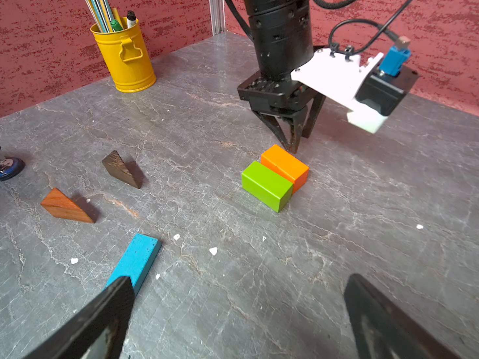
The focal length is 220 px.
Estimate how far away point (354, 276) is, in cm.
9.4
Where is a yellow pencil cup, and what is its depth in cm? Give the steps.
Location: (122, 45)
Opposite edges: (105, 61), (146, 48)
Span in the image = √((146 − 105)² + (61 − 48)²) = 43 px
Actual span ≈ 8.7 cm
Distance from the camera = focal length × actual span ÷ span in the image = 220 × 8.7 ÷ 43 = 44.5 cm
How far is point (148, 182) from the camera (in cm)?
32.2
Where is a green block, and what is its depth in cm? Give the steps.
Location: (264, 183)
Opposite edges: (257, 197), (275, 172)
Span in the image = √((275 − 257)² + (197 − 172)²) = 31 px
Actual span ≈ 3.8 cm
Distance from the camera = focal length × actual span ÷ span in the image = 220 × 3.8 ÷ 31 = 27.0 cm
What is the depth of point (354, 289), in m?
0.090
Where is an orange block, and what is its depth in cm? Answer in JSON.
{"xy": [277, 159], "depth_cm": 29.7}
